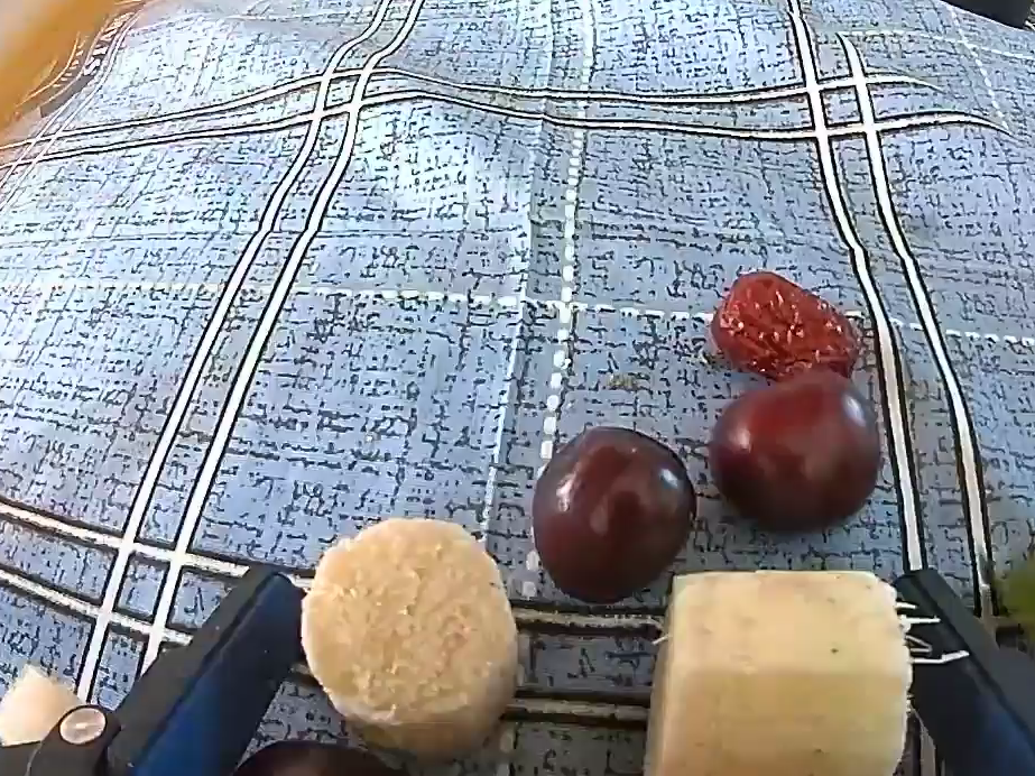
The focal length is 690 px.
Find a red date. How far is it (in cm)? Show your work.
Location: (774, 330)
Endpoints: (720, 303), (851, 368)
Apparent size = sqrt((851 - 720)^2 + (368 - 303)^2) = 146 px
Real size ≈ 2.9 cm
Distance = focal length * real size / apparent size = 690 * 2.9 / 146 = 13.7 cm
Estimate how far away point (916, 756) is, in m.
0.091
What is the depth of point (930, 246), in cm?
16.2
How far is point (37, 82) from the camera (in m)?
0.235
